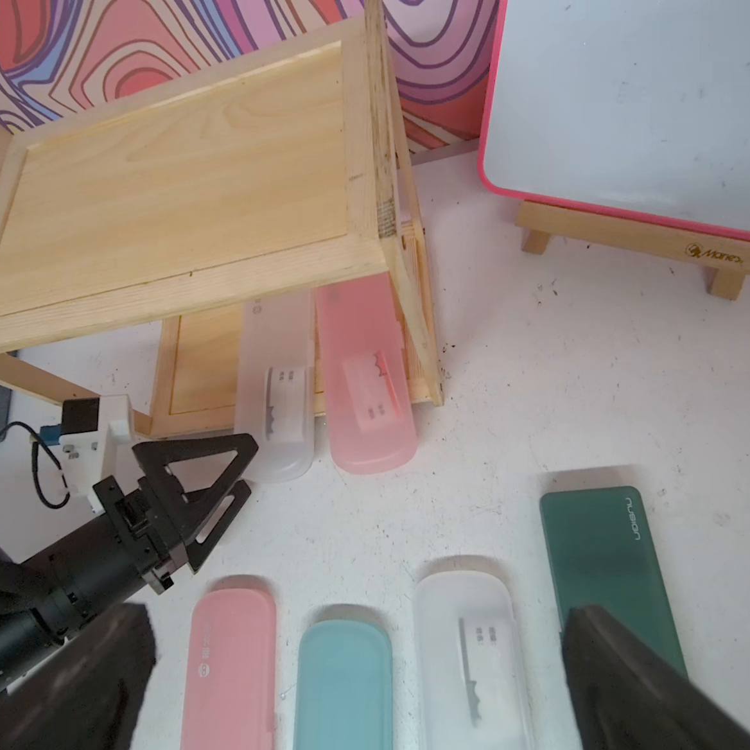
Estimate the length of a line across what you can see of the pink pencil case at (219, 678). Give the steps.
Physical span ≈ 7.6 cm
Opposite edges: (186, 678), (274, 680)
Apparent span = √((274 − 186)² + (680 − 678)²) = 88 px
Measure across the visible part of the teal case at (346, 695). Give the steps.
Physical span ≈ 7.6 cm
Opposite edges: (296, 695), (392, 695)
Apparent span = 392 − 296 = 96 px
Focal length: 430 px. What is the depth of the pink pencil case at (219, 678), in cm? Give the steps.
Depth = focal length × physical span ÷ apparent span = 430 × 7.6 ÷ 88 = 37.1 cm
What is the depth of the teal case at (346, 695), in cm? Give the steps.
Depth = focal length × physical span ÷ apparent span = 430 × 7.6 ÷ 96 = 34.0 cm
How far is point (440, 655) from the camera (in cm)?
32.6
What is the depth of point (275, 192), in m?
0.247
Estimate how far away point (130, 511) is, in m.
0.284
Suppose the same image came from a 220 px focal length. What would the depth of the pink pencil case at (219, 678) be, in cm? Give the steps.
Depth = focal length × physical span ÷ apparent span = 220 × 7.6 ÷ 88 = 19.0 cm
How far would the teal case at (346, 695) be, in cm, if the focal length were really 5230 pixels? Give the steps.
Depth = focal length × physical span ÷ apparent span = 5230 × 7.6 ÷ 96 = 414.0 cm
